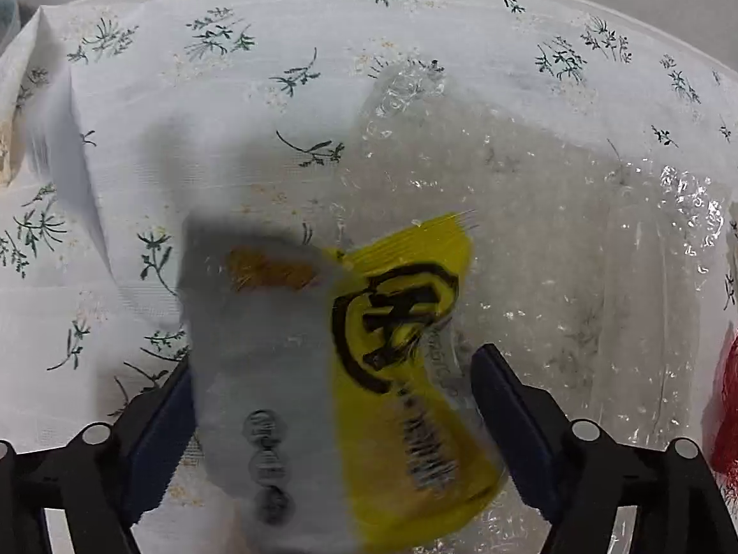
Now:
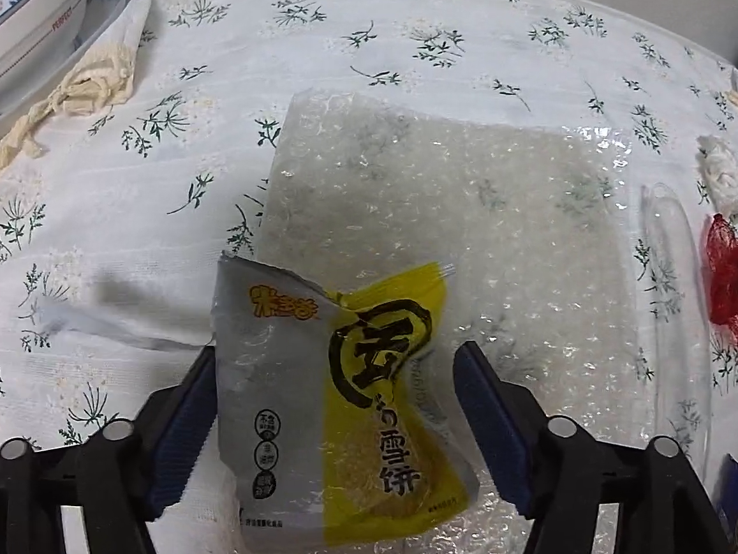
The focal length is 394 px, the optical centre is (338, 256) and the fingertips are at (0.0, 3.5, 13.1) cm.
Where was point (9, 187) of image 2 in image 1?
out of view
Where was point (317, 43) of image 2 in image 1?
[235, 90]
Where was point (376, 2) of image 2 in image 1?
[328, 17]
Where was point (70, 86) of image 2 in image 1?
out of view
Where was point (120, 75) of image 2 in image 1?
out of view
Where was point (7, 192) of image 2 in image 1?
out of view
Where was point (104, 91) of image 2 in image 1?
out of view
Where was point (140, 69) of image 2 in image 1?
[21, 138]
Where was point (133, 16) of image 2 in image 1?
[8, 68]
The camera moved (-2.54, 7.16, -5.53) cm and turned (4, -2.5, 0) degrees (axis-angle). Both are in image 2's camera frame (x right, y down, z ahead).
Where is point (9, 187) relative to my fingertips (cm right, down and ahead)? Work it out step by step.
Match in image 1: out of view, so can't triangulate
Depth ≈ 17.6 cm
Right of the camera ≈ -20.3 cm
Down from the camera ≈ -4.2 cm
Offset = (right, down, depth) - fingertips = (-20.3, -4.2, 17.6) - (0.0, 3.5, 13.1) = (-20.3, -7.7, 4.5) cm
Between the fingers? no
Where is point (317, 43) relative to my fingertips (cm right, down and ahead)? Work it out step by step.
Match in image 1: (235, 90)
Lens distortion: too large to triangulate
Depth ≈ 22.1 cm
Right of the camera ≈ -1.4 cm
Down from the camera ≈ -13.4 cm
Offset = (right, down, depth) - fingertips = (-1.4, -13.4, 22.1) - (0.0, 3.5, 13.1) = (-1.4, -16.9, 9.0) cm
Between the fingers? no
